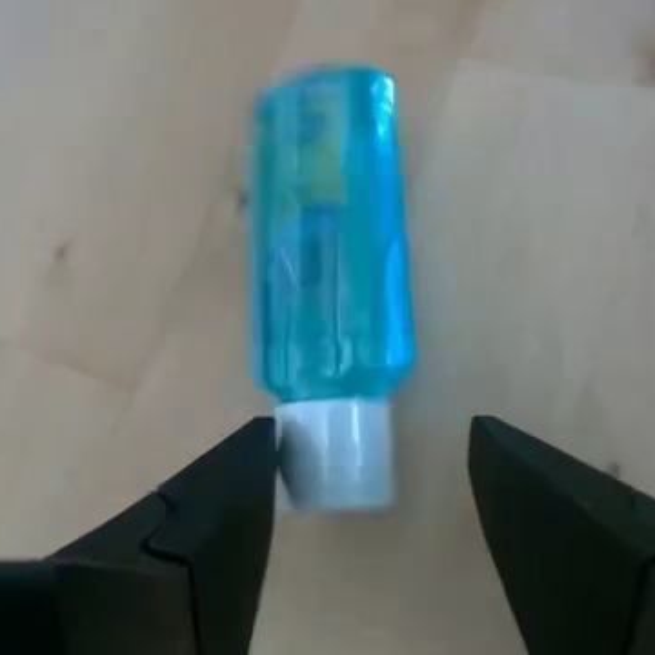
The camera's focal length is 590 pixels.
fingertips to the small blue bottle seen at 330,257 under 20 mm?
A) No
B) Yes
A
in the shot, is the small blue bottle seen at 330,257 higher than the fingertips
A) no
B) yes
B
